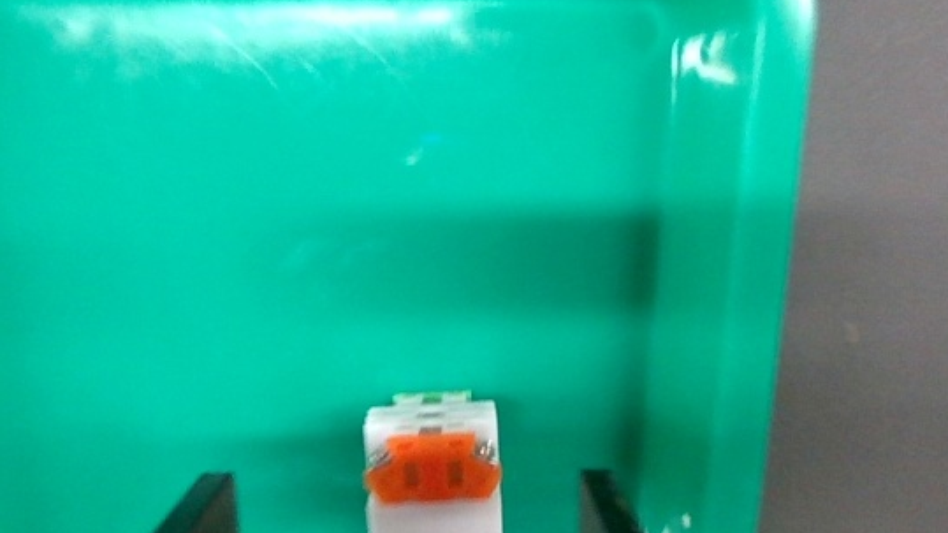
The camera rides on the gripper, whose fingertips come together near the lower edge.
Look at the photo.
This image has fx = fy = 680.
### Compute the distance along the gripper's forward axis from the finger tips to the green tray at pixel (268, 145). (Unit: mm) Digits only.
34

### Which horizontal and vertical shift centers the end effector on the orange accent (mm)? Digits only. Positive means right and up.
(5, 7)

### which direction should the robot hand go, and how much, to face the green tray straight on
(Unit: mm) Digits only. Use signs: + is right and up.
(-41, 93)

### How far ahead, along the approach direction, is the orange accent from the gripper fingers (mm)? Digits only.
18

